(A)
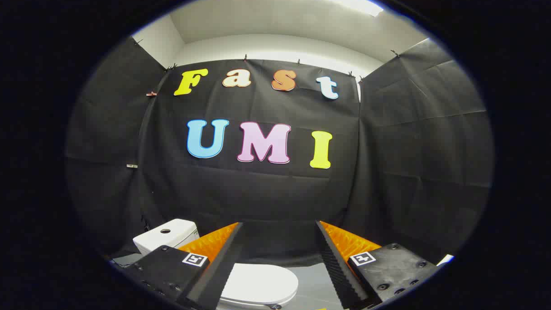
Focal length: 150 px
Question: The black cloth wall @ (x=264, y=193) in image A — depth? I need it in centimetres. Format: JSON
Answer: {"value_cm": 91.6}

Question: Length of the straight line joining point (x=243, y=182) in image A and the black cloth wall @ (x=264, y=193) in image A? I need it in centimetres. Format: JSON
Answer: {"value_cm": 15.3}

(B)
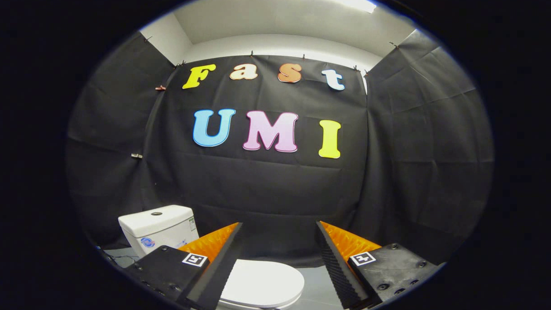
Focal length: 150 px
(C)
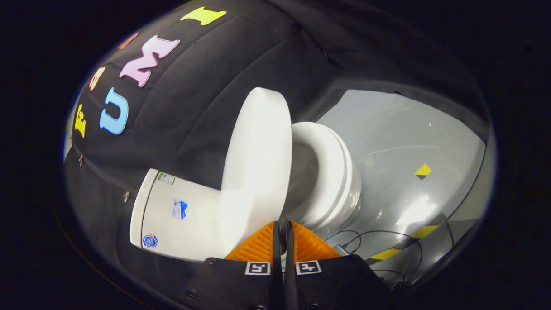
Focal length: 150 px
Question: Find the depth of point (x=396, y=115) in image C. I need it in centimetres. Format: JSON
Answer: {"value_cm": 45.8}

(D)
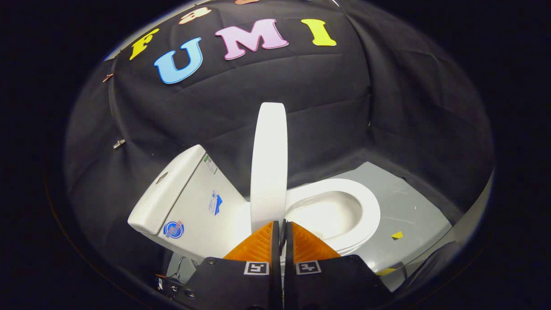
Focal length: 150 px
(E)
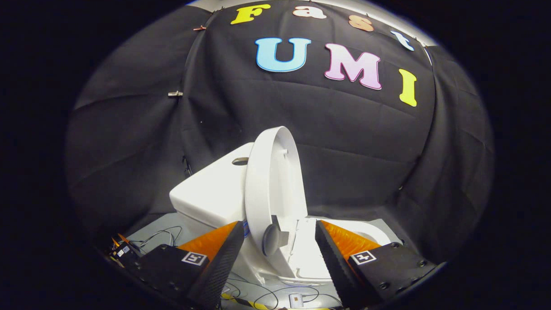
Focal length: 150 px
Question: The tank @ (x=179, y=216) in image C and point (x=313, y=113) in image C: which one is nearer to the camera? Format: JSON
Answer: {"value": "tank @ (x=179, y=216) in image C"}

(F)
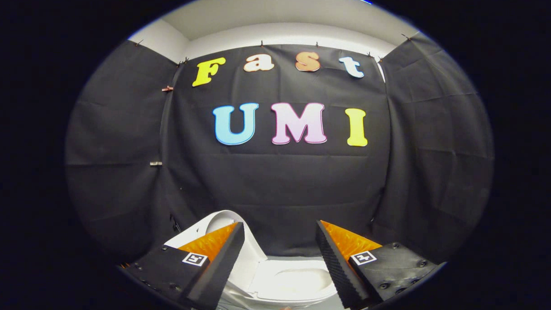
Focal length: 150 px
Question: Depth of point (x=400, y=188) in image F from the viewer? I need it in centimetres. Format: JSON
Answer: {"value_cm": 73.1}

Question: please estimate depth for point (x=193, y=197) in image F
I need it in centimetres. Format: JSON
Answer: {"value_cm": 95.9}

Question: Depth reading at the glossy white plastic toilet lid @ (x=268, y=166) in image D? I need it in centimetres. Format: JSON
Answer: {"value_cm": 13.5}

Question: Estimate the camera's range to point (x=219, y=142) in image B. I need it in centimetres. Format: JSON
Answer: {"value_cm": 90.7}

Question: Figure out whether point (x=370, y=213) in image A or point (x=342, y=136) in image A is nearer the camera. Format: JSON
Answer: {"value": "point (x=370, y=213) in image A"}

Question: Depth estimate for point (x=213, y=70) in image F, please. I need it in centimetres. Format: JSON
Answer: {"value_cm": 97.4}

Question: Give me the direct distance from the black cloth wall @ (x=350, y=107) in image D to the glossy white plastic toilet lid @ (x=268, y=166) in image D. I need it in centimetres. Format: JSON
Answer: {"value_cm": 88.3}

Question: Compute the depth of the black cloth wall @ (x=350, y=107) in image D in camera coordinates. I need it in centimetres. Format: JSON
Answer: {"value_cm": 79.4}

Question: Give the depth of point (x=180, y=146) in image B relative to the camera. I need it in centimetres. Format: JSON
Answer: {"value_cm": 89.8}

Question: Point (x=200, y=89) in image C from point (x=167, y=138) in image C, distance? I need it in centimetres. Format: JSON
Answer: {"value_cm": 36.9}

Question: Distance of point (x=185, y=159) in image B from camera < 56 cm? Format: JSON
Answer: {"value": false}

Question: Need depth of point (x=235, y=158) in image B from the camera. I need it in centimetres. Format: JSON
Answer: {"value_cm": 88.9}

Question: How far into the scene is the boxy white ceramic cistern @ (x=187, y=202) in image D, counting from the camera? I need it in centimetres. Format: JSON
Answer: {"value_cm": 26.3}

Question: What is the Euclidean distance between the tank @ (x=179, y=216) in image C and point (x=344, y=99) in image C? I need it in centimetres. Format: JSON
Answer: {"value_cm": 98.8}

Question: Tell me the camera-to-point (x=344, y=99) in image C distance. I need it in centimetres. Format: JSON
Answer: {"value_cm": 74.4}

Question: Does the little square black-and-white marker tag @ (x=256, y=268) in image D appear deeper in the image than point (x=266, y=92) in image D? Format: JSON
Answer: {"value": false}

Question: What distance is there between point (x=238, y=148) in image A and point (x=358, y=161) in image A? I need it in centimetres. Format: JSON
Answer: {"value_cm": 87.1}

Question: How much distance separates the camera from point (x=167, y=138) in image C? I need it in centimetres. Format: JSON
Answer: {"value_cm": 68.4}

